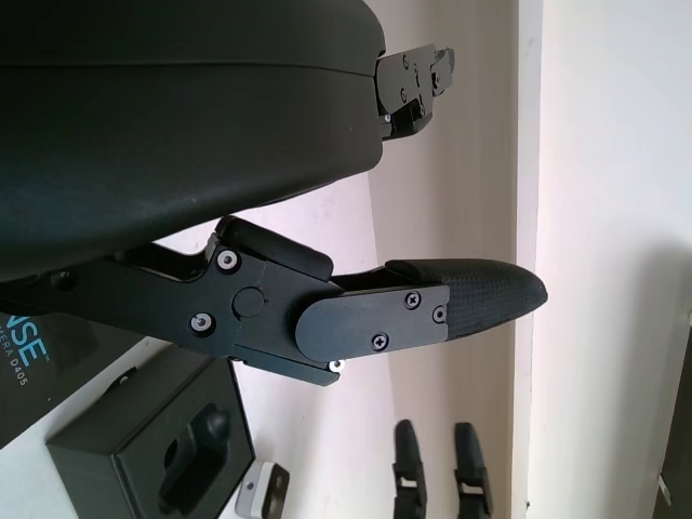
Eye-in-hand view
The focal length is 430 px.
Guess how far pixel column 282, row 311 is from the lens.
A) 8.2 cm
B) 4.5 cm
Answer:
A)
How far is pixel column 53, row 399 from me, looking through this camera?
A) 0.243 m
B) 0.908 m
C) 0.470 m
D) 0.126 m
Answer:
D)
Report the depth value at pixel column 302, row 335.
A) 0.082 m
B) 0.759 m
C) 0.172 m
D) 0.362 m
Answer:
A)
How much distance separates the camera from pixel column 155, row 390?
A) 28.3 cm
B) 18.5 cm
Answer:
B)
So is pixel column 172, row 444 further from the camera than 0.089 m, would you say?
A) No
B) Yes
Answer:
B)
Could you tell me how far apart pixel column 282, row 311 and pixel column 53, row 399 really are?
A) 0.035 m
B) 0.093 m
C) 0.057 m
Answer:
B)
